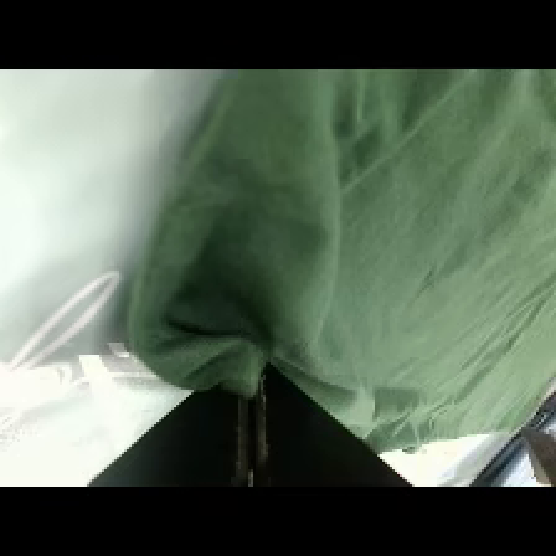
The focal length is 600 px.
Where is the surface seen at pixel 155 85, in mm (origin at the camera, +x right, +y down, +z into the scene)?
(-17, -32, 95)

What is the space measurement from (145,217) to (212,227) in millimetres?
16

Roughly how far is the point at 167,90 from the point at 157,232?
0.090 ft

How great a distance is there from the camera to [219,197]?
11.8 cm

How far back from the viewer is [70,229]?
0.10 meters

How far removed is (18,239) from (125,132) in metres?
0.03

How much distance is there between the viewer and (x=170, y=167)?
0.350 feet

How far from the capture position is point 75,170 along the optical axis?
0.315 ft

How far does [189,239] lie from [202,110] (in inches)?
1.04

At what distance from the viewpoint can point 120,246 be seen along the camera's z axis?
0.361 ft

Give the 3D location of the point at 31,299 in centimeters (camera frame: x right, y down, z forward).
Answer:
(-4.0, 0.2, 10.5)

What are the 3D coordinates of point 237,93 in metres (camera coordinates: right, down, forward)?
(-0.004, -0.034, 0.105)

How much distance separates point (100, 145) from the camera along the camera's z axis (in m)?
0.10

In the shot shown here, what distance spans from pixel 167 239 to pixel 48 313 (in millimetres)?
26

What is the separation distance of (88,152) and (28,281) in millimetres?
25

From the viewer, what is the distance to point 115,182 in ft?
0.33

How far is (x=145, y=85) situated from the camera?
94 mm

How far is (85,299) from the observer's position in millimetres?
112
